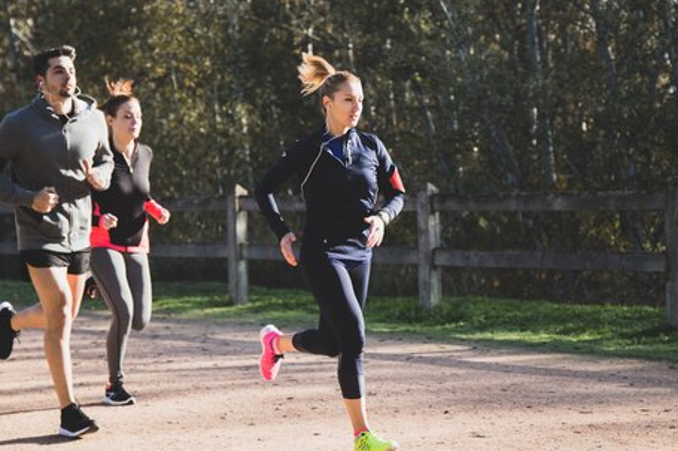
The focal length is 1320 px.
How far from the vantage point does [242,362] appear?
35.6 feet

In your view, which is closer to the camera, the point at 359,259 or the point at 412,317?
the point at 359,259

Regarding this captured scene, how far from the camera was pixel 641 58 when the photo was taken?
53.3ft

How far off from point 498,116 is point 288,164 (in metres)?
10.3

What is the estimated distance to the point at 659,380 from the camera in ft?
31.0

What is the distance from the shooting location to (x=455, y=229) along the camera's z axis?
57.1 ft

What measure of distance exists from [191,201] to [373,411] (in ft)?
30.7

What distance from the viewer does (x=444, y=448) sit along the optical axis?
6.86 meters

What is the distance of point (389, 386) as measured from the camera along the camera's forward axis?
9.26m

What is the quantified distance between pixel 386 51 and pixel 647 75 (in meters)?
4.02

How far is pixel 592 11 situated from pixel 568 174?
2.25 metres

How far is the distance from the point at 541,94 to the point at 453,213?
6.58ft

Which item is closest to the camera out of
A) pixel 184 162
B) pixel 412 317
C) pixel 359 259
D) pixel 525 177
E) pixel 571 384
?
pixel 359 259

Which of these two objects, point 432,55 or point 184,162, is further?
point 184,162

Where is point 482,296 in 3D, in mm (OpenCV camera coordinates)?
(1679, 840, 15461)

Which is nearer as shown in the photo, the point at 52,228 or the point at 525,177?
the point at 52,228

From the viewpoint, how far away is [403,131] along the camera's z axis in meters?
19.6

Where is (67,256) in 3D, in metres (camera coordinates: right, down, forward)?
(-1.59, 0.18, 7.72)

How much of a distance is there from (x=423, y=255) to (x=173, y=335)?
2908mm

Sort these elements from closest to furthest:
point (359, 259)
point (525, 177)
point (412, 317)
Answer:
point (359, 259), point (412, 317), point (525, 177)

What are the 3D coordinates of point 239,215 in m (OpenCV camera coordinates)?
(-1.25, -0.13, 16.55)

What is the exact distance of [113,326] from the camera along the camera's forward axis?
8.76 metres

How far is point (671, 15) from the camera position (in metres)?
16.4
